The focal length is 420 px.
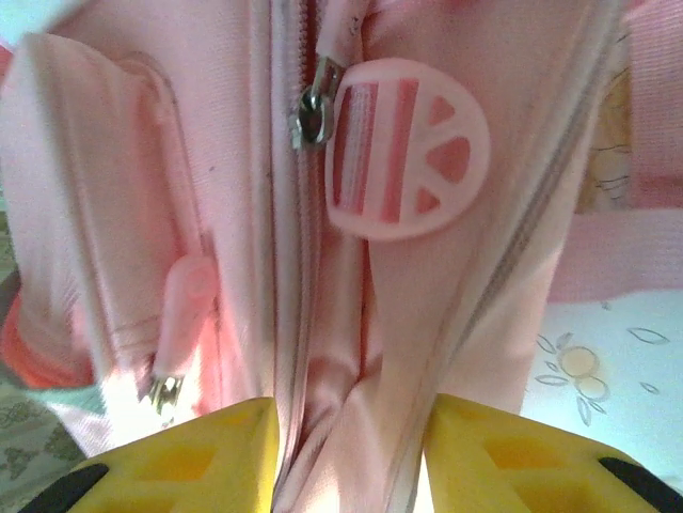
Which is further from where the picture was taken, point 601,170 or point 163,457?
point 601,170

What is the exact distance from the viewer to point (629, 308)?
135mm

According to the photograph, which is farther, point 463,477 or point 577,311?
point 577,311

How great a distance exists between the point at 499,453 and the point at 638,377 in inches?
3.81

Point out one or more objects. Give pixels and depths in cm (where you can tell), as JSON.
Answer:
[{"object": "zipper slider", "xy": [313, 108], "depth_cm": 10.6}, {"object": "round pink rubber tag", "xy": [408, 150]}]

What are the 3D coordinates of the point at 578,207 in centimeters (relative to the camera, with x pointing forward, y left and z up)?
(14.1, -8.0, 1.6)

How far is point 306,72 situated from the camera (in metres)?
0.11

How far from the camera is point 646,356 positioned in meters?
0.13

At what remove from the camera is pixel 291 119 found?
10.7cm

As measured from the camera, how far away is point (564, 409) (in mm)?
155

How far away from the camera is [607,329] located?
0.14 m

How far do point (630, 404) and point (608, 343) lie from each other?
2.1 centimetres

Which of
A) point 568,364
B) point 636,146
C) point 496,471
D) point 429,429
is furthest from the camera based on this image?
point 568,364

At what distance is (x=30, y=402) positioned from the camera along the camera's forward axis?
686 mm

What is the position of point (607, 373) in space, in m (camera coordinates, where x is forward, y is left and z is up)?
(0.143, -0.091, -0.041)

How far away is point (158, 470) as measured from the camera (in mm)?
67
